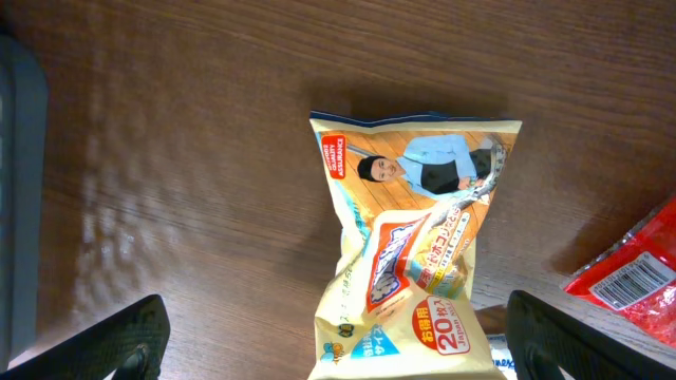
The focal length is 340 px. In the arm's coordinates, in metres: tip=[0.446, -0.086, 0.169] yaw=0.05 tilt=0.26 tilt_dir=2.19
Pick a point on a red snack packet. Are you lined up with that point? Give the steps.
Red snack packet: pixel (625, 283)
Going straight down, the gripper lands at: (365, 200)
Gap right in the picture ≈ 0.178 m
Gap up in the picture ≈ -0.059 m
Picture right, in the arm's axes = (cos(yaw), sin(yaw)) = (cos(0.05), sin(0.05)) = (0.999, 0.050)
Picture up, in the arm's axes = (-sin(yaw), cos(yaw)) = (-0.050, 0.999)
Move = gap right × picture right + gap up × picture up = 0.178 × (0.999, 0.050) + (-0.059) × (-0.050, 0.999) = (0.181, -0.050) m
New position = tip + move = (0.446, -0.086) + (0.181, -0.050) = (0.627, -0.136) m
Distance to move = √(0.181² + (-0.050)²) = 0.188 m
Lined up (within 0.02 m)? 0.188 ≥ 0.02, so no
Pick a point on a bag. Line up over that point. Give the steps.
Bag: pixel (414, 165)
Going straight down, the gripper lands at: (365, 200)
Gap right in the picture ≈ 0.029 m
Gap up in the picture ≈ 0.021 m
Picture right, in the arm's axes = (cos(yaw), sin(yaw)) = (cos(0.05), sin(0.05)) = (0.999, 0.050)
Picture up, in the arm's axes = (-sin(yaw), cos(yaw)) = (-0.050, 0.999)
Move = gap right × picture right + gap up × picture up = 0.029 × (0.999, 0.050) + 0.021 × (-0.050, 0.999) = (0.028, 0.022) m
New position = tip + move = (0.446, -0.086) + (0.028, 0.022) = (0.474, -0.064) m
Distance to move = √(0.028² + 0.022²) = 0.036 m
Lined up already (within 0.02 m)? 0.036 ≥ 0.02, so no
